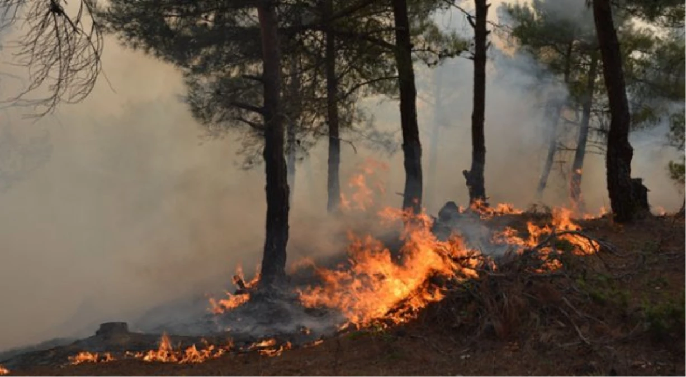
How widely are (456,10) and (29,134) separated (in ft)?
67.5

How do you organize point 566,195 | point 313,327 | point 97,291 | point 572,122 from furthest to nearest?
point 566,195, point 572,122, point 97,291, point 313,327

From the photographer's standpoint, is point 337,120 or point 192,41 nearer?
point 192,41

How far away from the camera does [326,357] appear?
5.54 metres

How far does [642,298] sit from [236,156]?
855 inches

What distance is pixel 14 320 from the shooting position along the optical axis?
49.4ft

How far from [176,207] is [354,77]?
445 inches

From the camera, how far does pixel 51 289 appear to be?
1664 cm

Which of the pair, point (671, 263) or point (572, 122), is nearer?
point (671, 263)

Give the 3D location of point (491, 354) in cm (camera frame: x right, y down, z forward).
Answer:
(136, 152, 497)

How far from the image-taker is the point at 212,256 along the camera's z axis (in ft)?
55.3

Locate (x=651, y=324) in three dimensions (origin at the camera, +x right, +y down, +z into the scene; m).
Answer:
(2.65, 1.17, 4.67)

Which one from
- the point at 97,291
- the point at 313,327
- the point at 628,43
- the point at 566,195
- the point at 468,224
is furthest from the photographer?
the point at 566,195

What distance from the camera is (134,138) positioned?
24812 mm

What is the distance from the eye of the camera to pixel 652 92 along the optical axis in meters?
18.4

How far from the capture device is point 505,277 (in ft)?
18.6

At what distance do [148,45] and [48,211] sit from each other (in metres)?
13.6

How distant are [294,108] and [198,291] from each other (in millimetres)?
6040

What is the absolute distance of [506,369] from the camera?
4625 millimetres

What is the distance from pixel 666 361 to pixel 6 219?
2348 centimetres

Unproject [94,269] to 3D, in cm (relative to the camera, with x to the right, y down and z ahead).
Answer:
(-805, 262, 1761)

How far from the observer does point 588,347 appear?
4.64 meters

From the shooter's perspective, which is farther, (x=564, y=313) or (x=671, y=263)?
(x=671, y=263)
